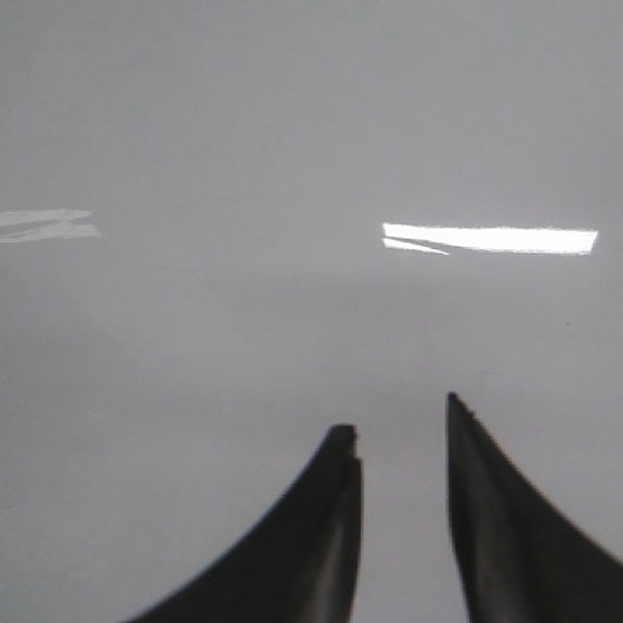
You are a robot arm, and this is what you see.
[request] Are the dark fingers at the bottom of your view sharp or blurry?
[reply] Blurry and out of focus.
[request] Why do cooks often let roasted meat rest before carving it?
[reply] Resting helps the meat hold on to more of its juices when it is cut.
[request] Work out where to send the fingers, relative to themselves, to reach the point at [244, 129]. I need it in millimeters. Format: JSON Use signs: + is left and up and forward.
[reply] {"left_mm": 92, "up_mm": 31, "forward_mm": 283}
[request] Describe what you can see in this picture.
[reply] Two blurry dark gripper fingers reach up from the bottom in front of a plain, smooth grey surface with a bright white streak and a fainter pale one on it.
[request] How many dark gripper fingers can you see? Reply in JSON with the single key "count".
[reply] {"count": 2}
